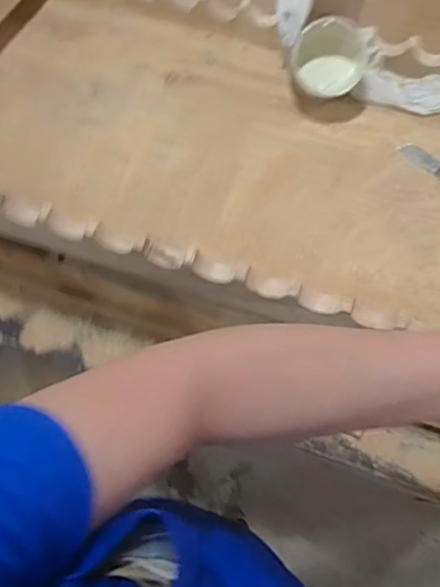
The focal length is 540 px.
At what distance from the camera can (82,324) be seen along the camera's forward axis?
2.399 feet

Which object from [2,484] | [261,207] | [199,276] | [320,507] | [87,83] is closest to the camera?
[2,484]

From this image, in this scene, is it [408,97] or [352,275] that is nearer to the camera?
[352,275]

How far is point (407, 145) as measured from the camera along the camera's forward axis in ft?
1.97

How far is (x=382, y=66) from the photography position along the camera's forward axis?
61.3cm

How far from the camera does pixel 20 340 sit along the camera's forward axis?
71.1cm

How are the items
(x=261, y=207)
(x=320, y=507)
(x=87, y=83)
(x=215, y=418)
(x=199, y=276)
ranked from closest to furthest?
(x=215, y=418) < (x=199, y=276) < (x=261, y=207) < (x=87, y=83) < (x=320, y=507)

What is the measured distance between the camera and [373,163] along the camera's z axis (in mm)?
593

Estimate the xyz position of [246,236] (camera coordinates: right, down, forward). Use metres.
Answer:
(0.028, -0.059, 0.560)

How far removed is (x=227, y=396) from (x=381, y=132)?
42.2 centimetres

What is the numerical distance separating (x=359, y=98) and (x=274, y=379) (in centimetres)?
43.2

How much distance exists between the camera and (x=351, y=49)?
0.56 metres

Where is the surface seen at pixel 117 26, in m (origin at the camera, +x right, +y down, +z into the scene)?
(-0.127, -0.332, 0.656)

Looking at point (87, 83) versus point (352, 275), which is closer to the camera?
point (352, 275)

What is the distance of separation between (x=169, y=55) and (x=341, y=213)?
287 millimetres

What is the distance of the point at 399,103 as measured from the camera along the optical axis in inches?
24.41

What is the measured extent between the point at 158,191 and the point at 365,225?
225mm

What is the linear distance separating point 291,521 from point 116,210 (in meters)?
0.99

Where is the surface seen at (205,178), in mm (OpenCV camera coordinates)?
(-16, -128, 593)

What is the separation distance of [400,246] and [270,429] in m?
0.30

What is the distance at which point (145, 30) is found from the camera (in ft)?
2.12

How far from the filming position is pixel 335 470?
1266 millimetres

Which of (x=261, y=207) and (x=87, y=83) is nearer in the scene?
(x=261, y=207)
